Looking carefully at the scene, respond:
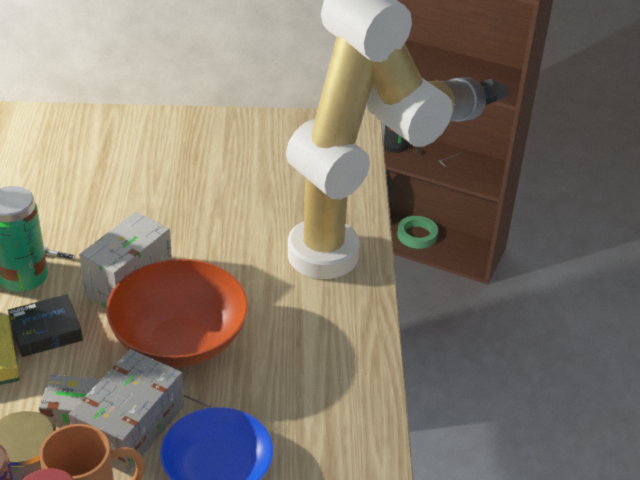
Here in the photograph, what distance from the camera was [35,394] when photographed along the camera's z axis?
145.5cm

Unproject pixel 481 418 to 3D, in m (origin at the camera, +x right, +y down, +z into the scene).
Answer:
(0.369, 0.408, 2.605)

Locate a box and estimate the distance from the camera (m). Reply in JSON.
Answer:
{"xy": [45, 325], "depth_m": 1.514}

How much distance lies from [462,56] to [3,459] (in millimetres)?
1796

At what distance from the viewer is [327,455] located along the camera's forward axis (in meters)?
1.40

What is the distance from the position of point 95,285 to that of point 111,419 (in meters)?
0.27

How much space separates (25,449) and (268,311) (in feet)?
1.29

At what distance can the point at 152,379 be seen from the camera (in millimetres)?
1395

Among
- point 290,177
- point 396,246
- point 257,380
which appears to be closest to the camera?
point 257,380

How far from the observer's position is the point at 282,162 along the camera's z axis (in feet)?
6.05

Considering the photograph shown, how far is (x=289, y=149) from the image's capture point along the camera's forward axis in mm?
1554

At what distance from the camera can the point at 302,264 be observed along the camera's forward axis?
64.05 inches

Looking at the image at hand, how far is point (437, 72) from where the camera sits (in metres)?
2.68

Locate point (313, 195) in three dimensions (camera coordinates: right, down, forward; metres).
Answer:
(-0.009, -0.061, 1.568)

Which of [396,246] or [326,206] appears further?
[396,246]

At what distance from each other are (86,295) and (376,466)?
485 mm

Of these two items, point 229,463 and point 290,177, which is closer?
point 229,463

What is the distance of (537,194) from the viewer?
10.622 ft
